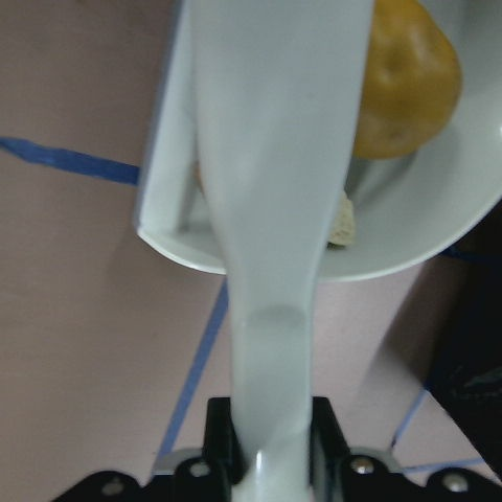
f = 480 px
the black bin liner distance from fingertips ... 224 millimetres
